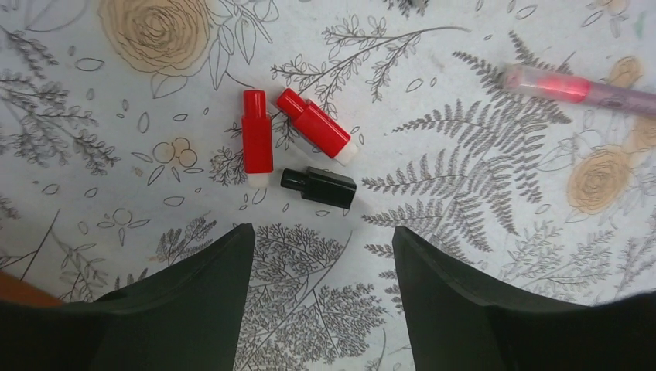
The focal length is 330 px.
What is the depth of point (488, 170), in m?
0.174
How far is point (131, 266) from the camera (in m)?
0.159
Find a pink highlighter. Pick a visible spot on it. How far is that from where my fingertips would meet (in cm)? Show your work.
Where the fingertips would meet: pixel (324, 230), depth ≈ 14.9 cm
Pink highlighter: pixel (527, 80), depth ≈ 15.2 cm
Forward = object depth - fingertip depth = 15.2 - 14.9 = 0.3 cm
Right of the fingertips ≈ 9.3 cm
Down from the fingertips ≈ -6.9 cm
Total distance = sqrt(forward^2 + right^2 + down^2) = sqrt(0.3^2 + 9.3^2 + (-6.9)^2) = 11.6 cm
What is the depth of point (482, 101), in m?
0.160
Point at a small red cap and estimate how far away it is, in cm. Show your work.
Location: (292, 104)
Edge pixels: (281, 95), (301, 113)
Size in pixels = sqrt((301 - 281)^2 + (113 - 95)^2) = 27 px
Actual size ≈ 1.1 cm
Distance from the camera = focal length * actual size / size in pixels = 330 * 1.1 / 27 = 13.4 cm
